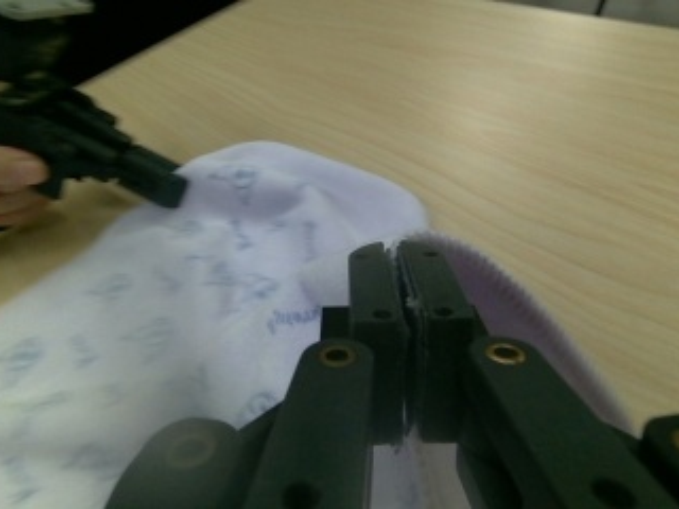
- Not the pixel distance, the real one: how far is pixel <51, 183> from pixel <478, 162>? (in millimetres)
- approximately 267 mm
- Identify whichever of pixel <576, 90> and pixel <11, 132> lies farther from the camera.
- pixel <576, 90>
- depth from camera for pixel <177, 238>
(in millimetres)
- approximately 291 mm
- I'd like the distance from the camera to pixel <376, 164>. (in millimetres)
- approximately 313 mm
- Would pixel <478, 162> be more than 200 mm from the camera in this shot? Yes or no?
- yes
- How far away from the viewer does pixel <395, 196> sit? (in millimetres)
- approximately 274 mm
